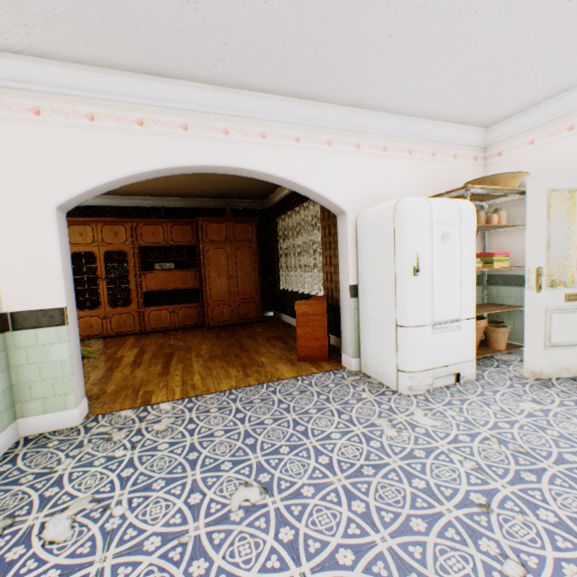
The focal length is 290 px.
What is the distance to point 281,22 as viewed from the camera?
7.05 feet

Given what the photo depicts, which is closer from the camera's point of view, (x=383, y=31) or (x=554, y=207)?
(x=383, y=31)

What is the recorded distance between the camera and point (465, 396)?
2916 millimetres

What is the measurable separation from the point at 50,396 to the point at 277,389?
2.16 metres

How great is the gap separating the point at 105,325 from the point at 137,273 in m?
1.30

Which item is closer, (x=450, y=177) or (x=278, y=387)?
(x=278, y=387)

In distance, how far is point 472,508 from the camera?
162 centimetres

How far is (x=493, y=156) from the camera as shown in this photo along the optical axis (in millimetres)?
4176

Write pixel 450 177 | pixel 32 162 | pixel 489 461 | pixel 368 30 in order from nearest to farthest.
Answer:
pixel 489 461
pixel 368 30
pixel 32 162
pixel 450 177

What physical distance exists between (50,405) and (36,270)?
1230 millimetres

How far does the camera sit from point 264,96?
3.02m

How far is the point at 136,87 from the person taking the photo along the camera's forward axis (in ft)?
8.77

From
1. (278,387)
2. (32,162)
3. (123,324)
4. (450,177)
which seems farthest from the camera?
(123,324)

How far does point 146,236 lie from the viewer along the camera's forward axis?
646cm

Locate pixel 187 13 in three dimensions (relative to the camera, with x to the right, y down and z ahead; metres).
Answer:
(-0.71, -1.93, 2.03)

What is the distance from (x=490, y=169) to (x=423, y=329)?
2.94 metres

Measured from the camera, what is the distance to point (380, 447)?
2178mm

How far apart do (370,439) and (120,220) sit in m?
6.39

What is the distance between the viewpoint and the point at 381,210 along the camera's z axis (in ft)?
10.3

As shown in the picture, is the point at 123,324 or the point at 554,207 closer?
the point at 554,207

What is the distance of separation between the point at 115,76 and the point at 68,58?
0.34 m

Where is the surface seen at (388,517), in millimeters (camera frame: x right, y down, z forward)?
(548, 1256, 1586)

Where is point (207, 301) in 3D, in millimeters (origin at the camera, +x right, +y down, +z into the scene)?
(-1887, 306, 6746)
